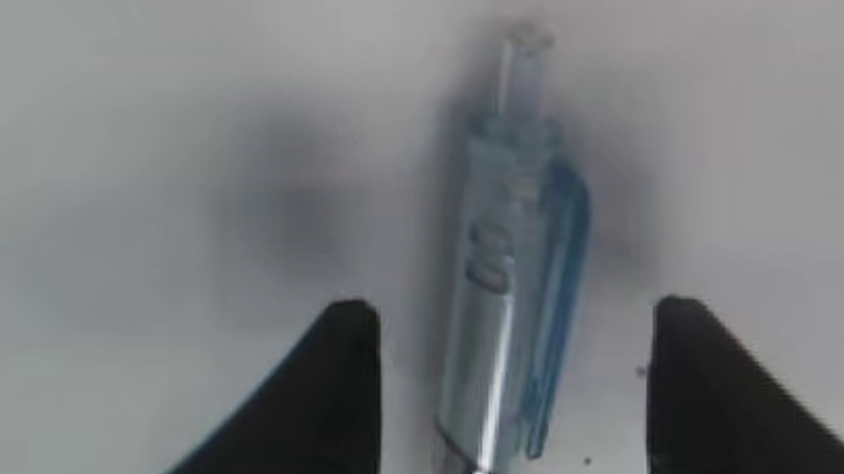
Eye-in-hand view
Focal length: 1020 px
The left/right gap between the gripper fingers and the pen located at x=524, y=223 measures 0.1 cm to the right.
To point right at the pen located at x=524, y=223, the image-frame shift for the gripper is up.
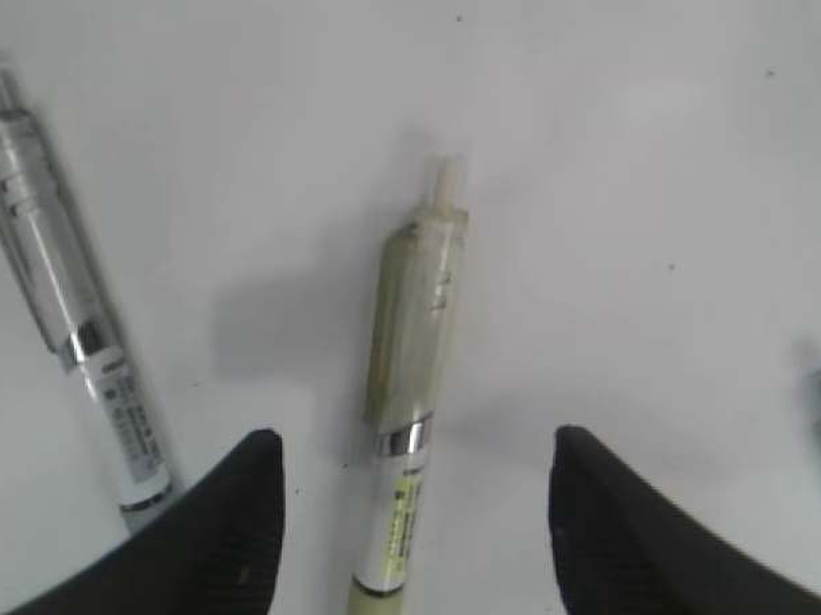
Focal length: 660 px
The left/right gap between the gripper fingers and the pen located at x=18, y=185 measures 8.0 cm to the left.
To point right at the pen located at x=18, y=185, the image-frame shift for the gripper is up.
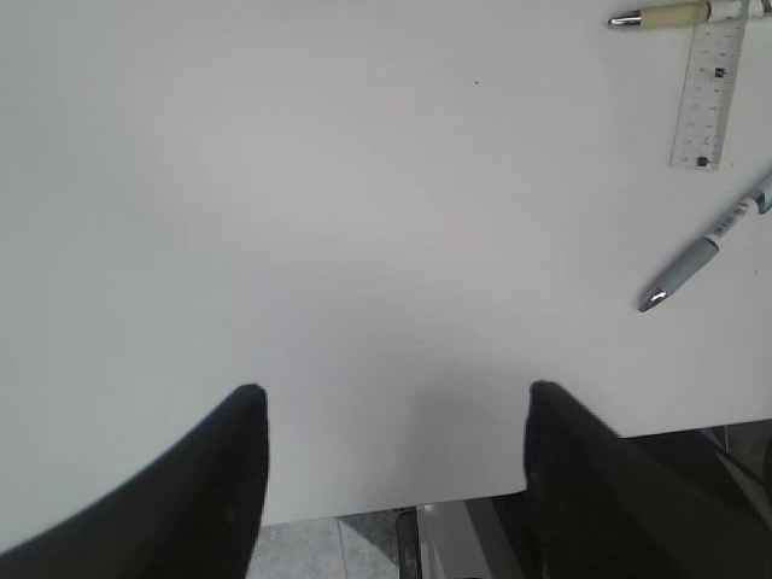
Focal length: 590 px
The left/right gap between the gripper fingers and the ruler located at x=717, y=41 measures 18.7 cm to the right.
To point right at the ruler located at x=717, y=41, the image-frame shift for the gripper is up.
